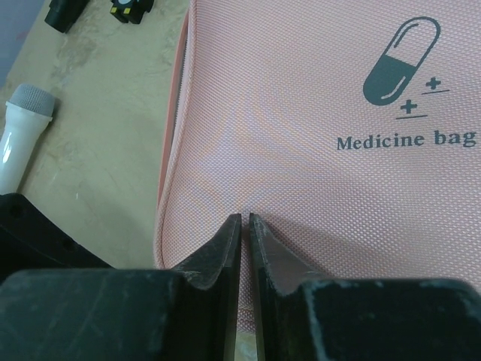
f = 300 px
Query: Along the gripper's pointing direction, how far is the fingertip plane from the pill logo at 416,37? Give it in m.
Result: Around 0.058 metres
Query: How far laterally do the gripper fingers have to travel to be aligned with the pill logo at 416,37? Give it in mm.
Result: 81 millimetres to the right
